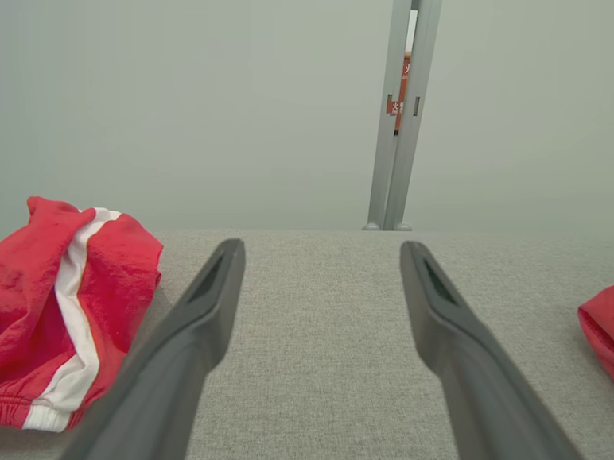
How far does the camera sit from the spot at pixel (426, 172)? Don't use digits. Answer: seventy-seven centimetres
How far does the camera sit from the striped garment near (32, 333)? Don't use digits. Answer: twenty-three centimetres
How far does the camera sit from the spot at pixel (538, 122)? Don't use digits. Answer: seventy-four centimetres
How far does the camera sit from the spot at pixel (476, 400)? Don't use digits. Answer: six centimetres
How far does the camera sit from the spot at pixel (93, 20)? Don't use digits. Answer: sixty-two centimetres
How far does the camera sit from the spot at pixel (429, 117)? Don't use digits. Answer: seventy-three centimetres
